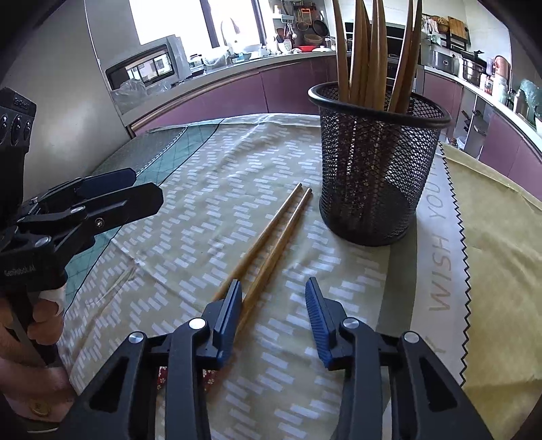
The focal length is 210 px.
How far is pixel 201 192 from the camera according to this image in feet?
0.695

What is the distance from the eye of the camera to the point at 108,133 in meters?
0.361

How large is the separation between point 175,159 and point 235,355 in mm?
283

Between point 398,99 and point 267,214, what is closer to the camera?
point 398,99

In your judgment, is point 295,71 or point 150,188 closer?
point 150,188

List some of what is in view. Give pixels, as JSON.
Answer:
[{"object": "yellow cloth", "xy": [491, 220]}]

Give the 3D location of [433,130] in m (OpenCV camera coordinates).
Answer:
(0.080, -0.052, 0.070)

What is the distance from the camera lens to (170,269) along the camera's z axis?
6.12 inches

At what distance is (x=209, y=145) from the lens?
0.285 m

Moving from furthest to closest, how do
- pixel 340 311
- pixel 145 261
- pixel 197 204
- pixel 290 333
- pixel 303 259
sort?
1. pixel 197 204
2. pixel 145 261
3. pixel 303 259
4. pixel 290 333
5. pixel 340 311

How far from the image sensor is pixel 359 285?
0.122 metres

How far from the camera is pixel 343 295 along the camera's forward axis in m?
0.120

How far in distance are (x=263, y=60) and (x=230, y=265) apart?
114.2 cm

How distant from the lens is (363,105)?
4.42 inches

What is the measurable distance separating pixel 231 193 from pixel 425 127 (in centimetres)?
17.5

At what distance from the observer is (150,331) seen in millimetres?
122

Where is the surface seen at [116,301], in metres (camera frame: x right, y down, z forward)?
(-0.139, 0.061, 0.141)

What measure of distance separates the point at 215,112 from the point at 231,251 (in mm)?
801
